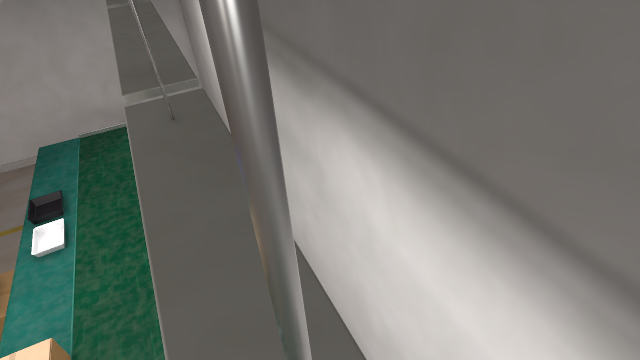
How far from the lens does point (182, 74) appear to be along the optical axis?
121.6 cm

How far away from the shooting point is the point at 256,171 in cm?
6.4

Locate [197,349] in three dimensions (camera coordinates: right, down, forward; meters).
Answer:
(-0.160, 0.221, 0.487)

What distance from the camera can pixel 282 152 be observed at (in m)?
2.195

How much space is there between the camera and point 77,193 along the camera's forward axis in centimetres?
278.6

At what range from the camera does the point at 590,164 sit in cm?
55.6

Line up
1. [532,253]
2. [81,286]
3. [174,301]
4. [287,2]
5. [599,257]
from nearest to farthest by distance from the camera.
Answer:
1. [174,301]
2. [599,257]
3. [532,253]
4. [287,2]
5. [81,286]

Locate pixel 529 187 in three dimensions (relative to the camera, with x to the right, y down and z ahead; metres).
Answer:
(0.377, 0.013, 0.670)

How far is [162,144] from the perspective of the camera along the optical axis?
886 mm

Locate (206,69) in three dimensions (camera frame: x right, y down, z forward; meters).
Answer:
(-1.217, -1.184, 3.995)

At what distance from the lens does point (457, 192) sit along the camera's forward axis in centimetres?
85.7

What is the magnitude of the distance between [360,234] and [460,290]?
55.9cm

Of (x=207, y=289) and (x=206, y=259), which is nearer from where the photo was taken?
(x=207, y=289)

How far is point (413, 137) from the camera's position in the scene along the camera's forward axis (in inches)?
37.20

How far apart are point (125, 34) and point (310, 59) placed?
849mm

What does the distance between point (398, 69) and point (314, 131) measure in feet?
2.341

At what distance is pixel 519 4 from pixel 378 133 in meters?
0.557

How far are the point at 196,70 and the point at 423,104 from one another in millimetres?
4467

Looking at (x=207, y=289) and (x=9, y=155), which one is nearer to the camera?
(x=207, y=289)

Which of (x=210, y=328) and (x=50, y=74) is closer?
(x=210, y=328)

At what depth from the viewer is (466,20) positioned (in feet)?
2.221

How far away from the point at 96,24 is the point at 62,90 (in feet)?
2.809

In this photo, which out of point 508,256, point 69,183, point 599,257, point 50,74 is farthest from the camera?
point 50,74
